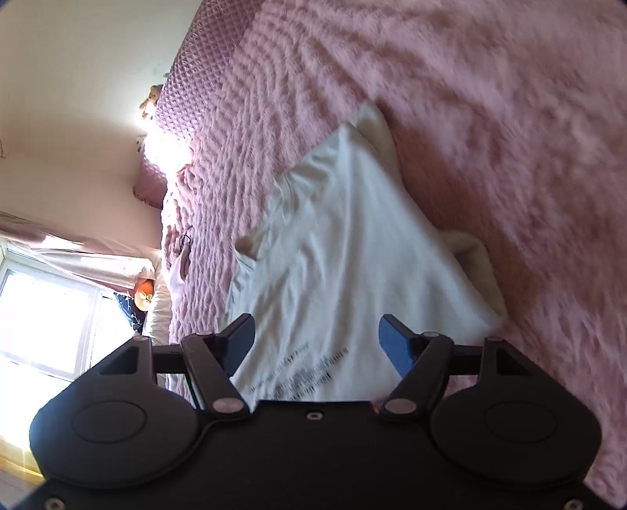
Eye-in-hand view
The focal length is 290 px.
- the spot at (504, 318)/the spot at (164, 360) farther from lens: spot at (504, 318)
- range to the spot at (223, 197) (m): 0.895
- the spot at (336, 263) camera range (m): 0.295
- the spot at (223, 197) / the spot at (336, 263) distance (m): 0.705
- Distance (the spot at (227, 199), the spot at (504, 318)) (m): 0.810
